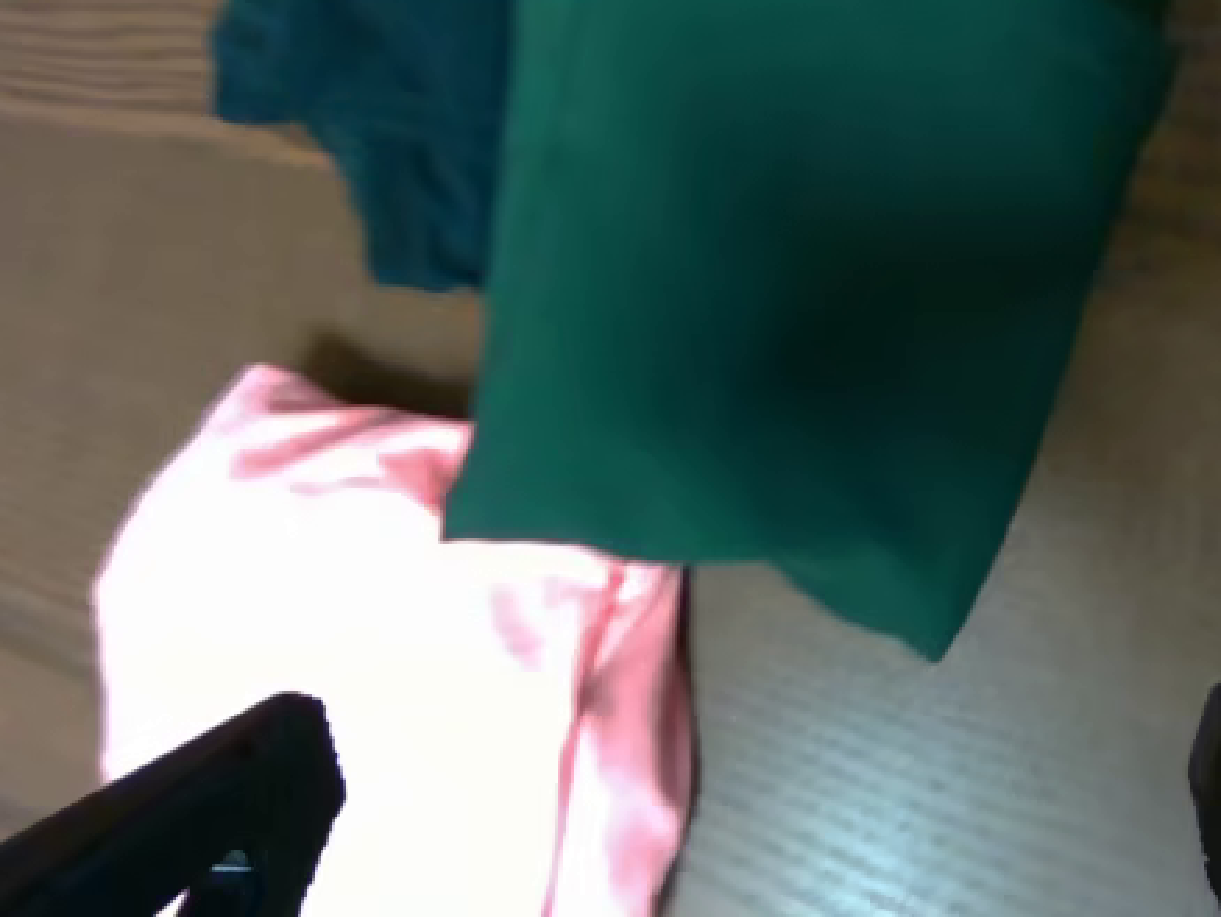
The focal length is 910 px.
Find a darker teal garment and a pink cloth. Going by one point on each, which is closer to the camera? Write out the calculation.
Darker teal garment: pixel (374, 54), depth ≈ 26.2 cm
Pink cloth: pixel (347, 667), depth ≈ 22.5 cm
Compare the depths: 22.5 < 26.2
Answer: pink cloth
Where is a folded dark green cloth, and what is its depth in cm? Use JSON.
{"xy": [793, 246], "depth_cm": 18.1}
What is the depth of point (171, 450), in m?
0.312
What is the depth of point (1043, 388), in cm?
20.8
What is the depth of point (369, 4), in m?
0.260
